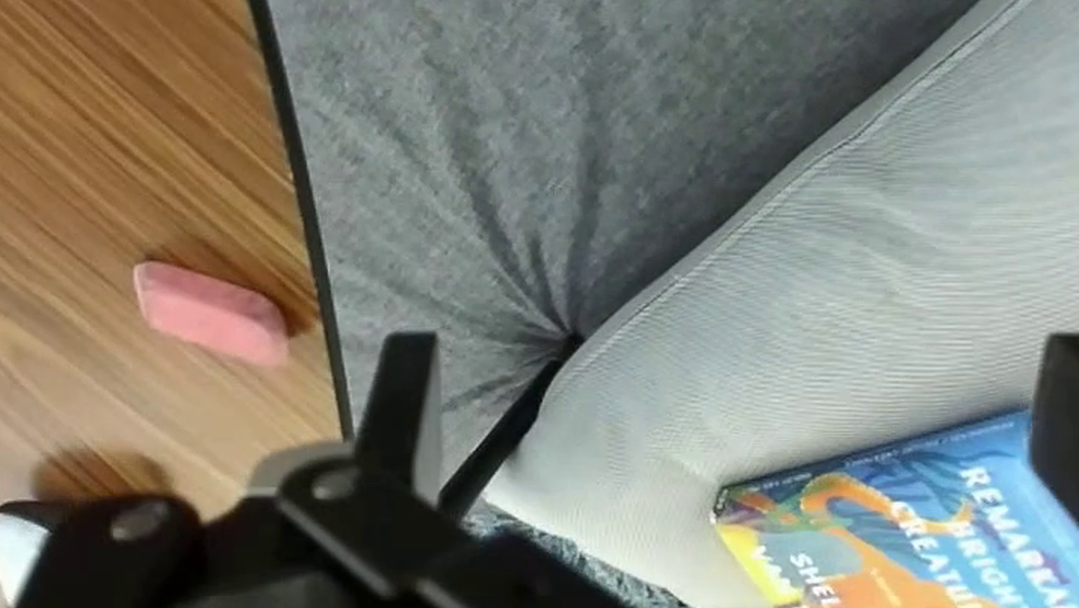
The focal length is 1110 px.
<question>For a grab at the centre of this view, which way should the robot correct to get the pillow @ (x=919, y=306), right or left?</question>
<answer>right</answer>
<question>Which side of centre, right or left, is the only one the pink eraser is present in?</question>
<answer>left</answer>
